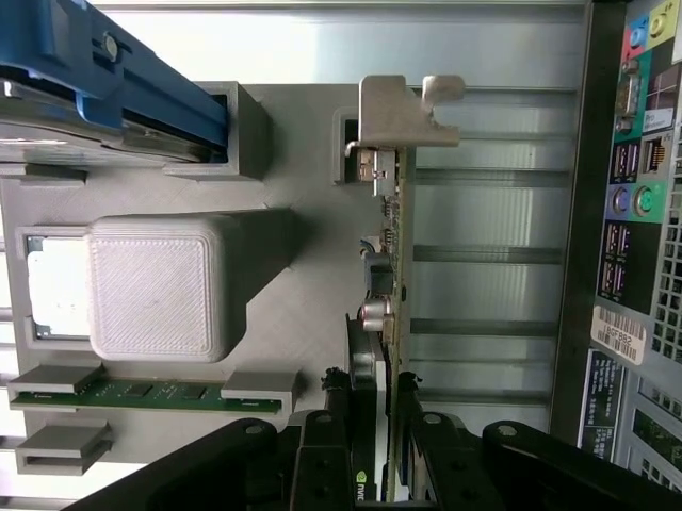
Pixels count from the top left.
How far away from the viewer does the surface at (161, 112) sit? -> 117 mm
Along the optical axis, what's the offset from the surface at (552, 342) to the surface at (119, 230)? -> -144 mm
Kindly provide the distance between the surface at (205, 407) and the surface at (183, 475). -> 135 mm
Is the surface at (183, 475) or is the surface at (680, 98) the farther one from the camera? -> the surface at (680, 98)
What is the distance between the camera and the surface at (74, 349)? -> 218 mm
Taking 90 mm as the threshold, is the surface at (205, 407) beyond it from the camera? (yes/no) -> yes
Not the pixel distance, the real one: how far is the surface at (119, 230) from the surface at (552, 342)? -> 216 mm
